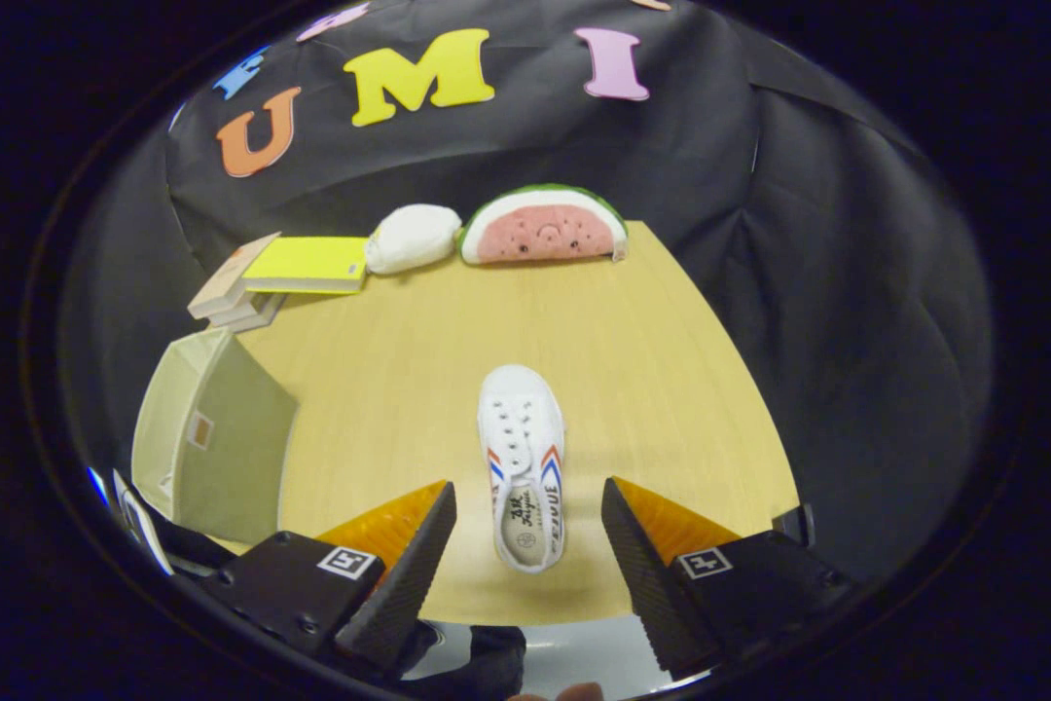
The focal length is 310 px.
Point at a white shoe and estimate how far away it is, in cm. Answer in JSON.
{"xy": [521, 424], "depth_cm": 27.3}
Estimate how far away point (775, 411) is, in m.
0.61
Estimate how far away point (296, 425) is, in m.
0.32
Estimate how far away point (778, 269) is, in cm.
57.2
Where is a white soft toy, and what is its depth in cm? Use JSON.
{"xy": [413, 237], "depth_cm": 46.3}
